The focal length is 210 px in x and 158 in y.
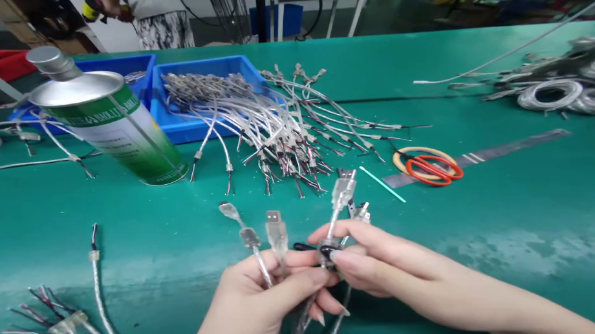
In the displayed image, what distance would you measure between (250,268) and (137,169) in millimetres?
234

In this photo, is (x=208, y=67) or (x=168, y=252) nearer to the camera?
(x=168, y=252)

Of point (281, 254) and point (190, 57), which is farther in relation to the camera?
point (190, 57)

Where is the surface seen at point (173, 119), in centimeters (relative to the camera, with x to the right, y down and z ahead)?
(-26.4, -13.3, 40.9)

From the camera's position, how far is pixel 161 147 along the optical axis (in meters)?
0.254

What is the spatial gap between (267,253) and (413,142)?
1.277 feet

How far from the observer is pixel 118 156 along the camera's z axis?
218 mm

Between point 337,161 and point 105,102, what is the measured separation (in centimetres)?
32.7

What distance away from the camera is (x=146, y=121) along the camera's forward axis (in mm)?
224

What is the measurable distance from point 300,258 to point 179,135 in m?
0.336

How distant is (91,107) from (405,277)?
0.306m

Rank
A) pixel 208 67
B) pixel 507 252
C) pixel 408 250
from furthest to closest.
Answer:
pixel 208 67 → pixel 507 252 → pixel 408 250

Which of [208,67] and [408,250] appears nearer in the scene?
[408,250]

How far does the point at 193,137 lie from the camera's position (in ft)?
1.190

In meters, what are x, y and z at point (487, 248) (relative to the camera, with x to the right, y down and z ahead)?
(0.229, 0.136, 0.285)

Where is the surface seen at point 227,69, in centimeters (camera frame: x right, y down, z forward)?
(-20.0, -35.9, 57.4)

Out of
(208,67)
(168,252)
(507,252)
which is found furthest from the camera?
(208,67)

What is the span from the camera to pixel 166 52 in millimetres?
1009

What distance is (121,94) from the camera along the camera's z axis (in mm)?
180

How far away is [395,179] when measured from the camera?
0.356m

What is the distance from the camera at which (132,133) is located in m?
0.205

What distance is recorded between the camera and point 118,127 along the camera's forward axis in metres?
0.192

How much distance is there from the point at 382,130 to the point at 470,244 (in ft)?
0.903
